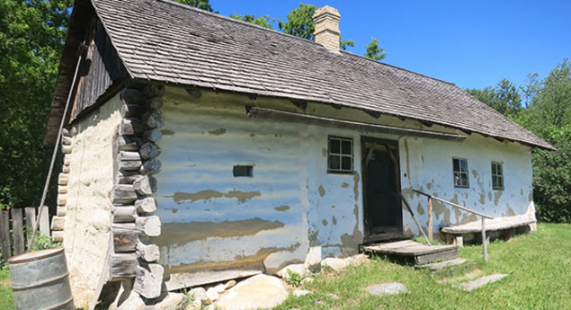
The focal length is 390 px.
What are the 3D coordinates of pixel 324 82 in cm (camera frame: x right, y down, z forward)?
(79, -148, 800)

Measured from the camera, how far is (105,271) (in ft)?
18.2

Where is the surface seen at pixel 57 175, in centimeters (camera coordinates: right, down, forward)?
(-913, 83, 1570)

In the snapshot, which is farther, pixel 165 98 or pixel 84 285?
pixel 84 285

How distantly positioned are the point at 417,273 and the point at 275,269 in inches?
96.3

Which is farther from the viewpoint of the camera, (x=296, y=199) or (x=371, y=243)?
(x=371, y=243)

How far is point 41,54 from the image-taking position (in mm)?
15492

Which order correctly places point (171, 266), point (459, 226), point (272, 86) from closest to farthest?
1. point (171, 266)
2. point (272, 86)
3. point (459, 226)

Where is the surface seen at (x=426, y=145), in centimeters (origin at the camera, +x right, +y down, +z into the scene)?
(350, -25, 974)

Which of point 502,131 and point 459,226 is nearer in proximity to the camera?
point 459,226

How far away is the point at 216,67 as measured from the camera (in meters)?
6.23

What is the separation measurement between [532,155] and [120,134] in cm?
1819

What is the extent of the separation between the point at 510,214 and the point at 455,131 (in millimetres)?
4124

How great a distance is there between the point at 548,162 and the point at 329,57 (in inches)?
480

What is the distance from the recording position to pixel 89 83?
25.8 ft

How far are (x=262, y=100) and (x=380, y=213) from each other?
3.95 m

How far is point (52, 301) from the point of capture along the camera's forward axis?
4.71 m

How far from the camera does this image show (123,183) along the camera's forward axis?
546 centimetres

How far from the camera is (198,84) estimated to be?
535cm

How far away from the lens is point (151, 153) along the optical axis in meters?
5.34

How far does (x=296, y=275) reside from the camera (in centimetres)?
627

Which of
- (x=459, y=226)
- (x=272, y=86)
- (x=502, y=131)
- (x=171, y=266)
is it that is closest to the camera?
(x=171, y=266)

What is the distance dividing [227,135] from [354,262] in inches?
137
